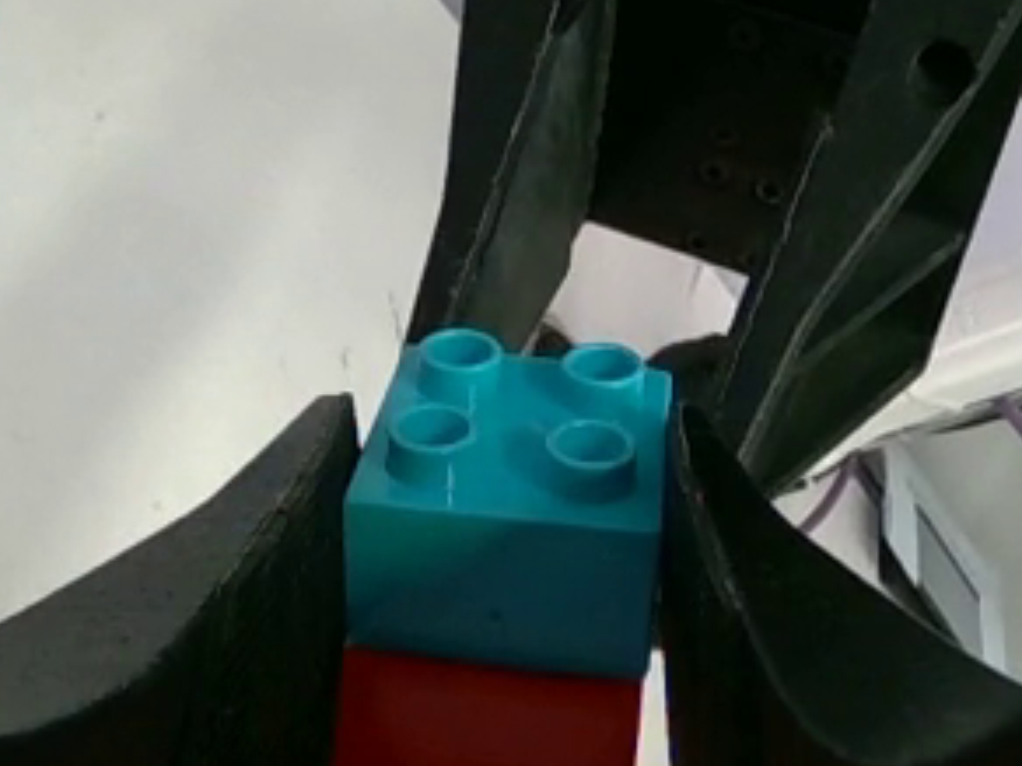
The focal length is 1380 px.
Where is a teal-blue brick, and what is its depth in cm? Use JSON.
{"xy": [502, 515], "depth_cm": 12.8}
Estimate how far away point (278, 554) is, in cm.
10.2
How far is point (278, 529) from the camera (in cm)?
10.5
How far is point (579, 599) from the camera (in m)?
0.13
